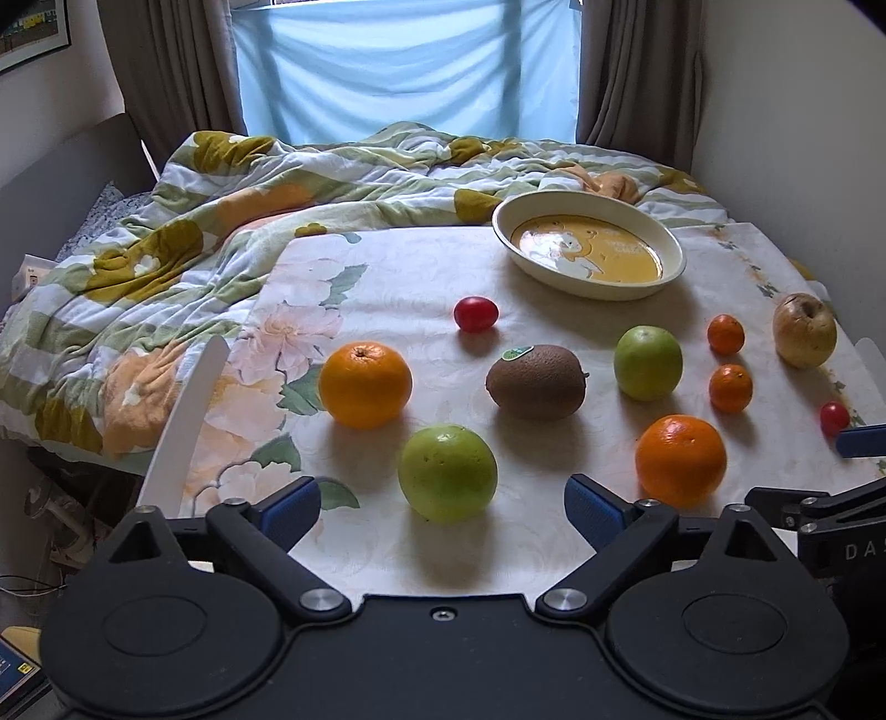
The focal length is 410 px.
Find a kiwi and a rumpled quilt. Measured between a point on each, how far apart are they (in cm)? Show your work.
Kiwi: at (536, 382), depth ≈ 24.1 cm
Rumpled quilt: at (166, 266), depth ≈ 75.3 cm
Gap in the image plane ≈ 73.3 cm
Depth gap = 75.3 − 24.1 = 51.2 cm
Total distance = √(gap in the image plane² + depth gap²) = √(73.3² + 51.2²) = 89.4 cm
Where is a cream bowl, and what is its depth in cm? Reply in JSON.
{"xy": [588, 289], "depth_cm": 31.5}
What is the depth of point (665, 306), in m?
0.336
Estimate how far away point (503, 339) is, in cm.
31.2
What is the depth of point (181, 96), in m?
0.938
